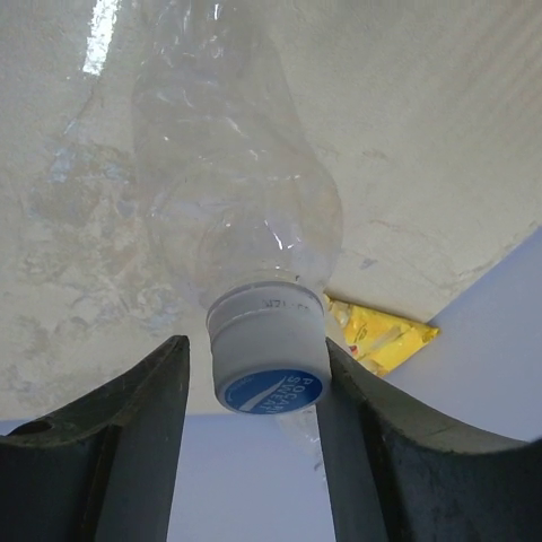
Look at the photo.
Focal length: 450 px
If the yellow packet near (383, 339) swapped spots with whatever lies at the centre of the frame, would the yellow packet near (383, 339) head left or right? Left.
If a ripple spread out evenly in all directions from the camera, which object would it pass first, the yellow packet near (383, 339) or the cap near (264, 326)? The cap.
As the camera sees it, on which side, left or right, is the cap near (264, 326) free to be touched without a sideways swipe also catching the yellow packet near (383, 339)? Left.
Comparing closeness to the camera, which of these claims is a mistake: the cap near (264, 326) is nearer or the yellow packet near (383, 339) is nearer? The yellow packet is nearer.
